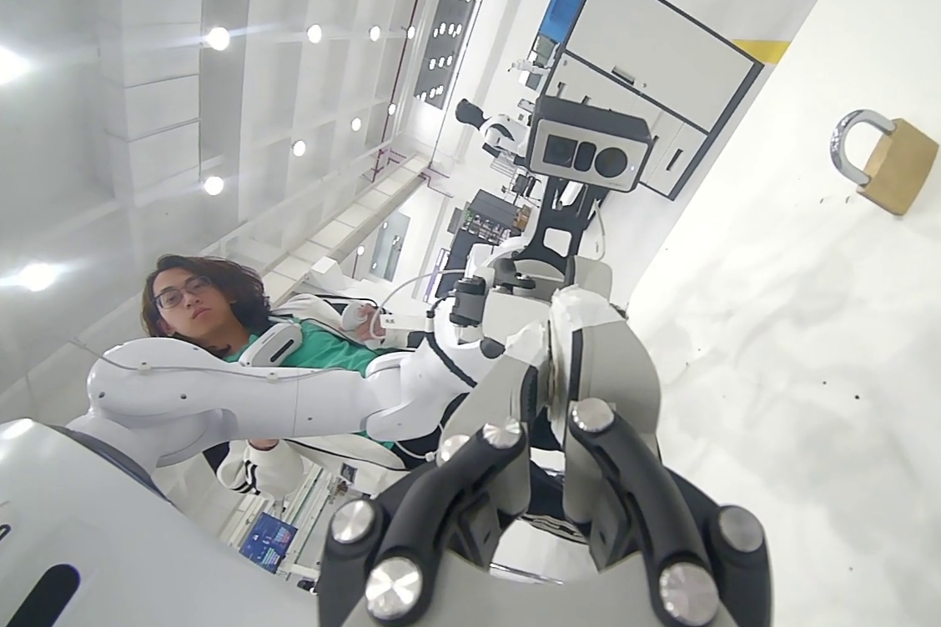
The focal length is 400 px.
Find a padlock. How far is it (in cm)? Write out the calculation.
Location: (895, 172)
Opposite edges: (857, 190), (903, 119)
Size in pixels = √((903 − 857)² + (190 − 119)²) = 85 px
Actual size ≈ 4.2 cm
Depth = focal length × actual size ÷ size in pixels = 400 × 4.2 ÷ 85 = 19.8 cm
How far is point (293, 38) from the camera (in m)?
4.00
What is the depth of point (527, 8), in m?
5.20
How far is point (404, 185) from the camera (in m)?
5.78
